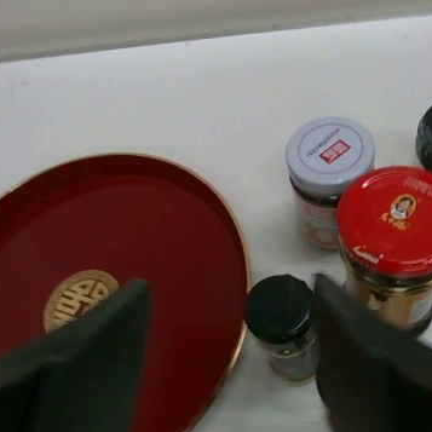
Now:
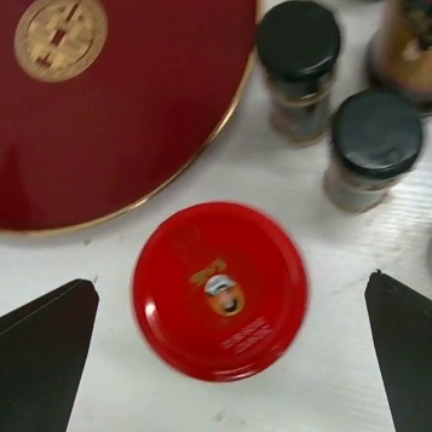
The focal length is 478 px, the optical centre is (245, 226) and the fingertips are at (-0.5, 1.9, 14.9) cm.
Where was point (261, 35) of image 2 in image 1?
[249, 311]
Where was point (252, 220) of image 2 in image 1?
out of view
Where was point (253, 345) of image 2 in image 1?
out of view
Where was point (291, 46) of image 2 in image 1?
[274, 315]
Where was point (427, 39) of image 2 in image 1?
[382, 295]
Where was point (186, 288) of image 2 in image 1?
out of view
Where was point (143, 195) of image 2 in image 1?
out of view
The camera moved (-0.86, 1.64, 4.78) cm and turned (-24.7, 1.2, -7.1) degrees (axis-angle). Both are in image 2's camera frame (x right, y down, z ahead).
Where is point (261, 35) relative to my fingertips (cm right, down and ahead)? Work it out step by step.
Match in image 1: (249, 311)
Lens distortion: small
Without the rotation = (249, 311) rotated by (24.7, -1.2, 7.1) degrees = (241, 101)
Shift in y = 101 - 35 = 66 px
Pixels from centre = 101 - 226 = -125 px
Depth = (focal length · move down - pixels from centre · move ahead) / shift = (478 · 1.64 - (-125) · 4.78) / 66 = (783.92 - (-597.5)) / 66 = 1381.42 / 66 = 20.9 cm
Right of the camera = (x - centre x) · depth / focal length = (261 - 245) · 20.9 / 478 = 0.7 cm
Down from the camera = (y - centre y) · depth / focal length = (35 - 226) · 20.9 / 478 = -8.4 cm
Offset = (right, down, depth) - fingertips = (0.7, -8.4, 20.9) - (-0.5, 1.9, 14.9) = (1.2, -10.3, 6.0) cm
Between the fingers? no
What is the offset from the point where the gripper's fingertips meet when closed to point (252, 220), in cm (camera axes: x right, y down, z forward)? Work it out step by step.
Match in image 1: out of view, so can't triangulate
Depth ≈ 17.2 cm
Right of the camera = (x - centre x) · depth / focal length = (252 - 245) · 17.2 / 478 = 0.3 cm
Down from the camera = (y - centre y) · depth / focal length = (220 - 226) · 17.2 / 478 = -0.2 cm
Offset = (right, down, depth) - fingertips = (0.3, -0.2, 17.2) - (-0.5, 1.9, 14.9) = (0.8, -2.1, 2.3) cm
Between the fingers? no
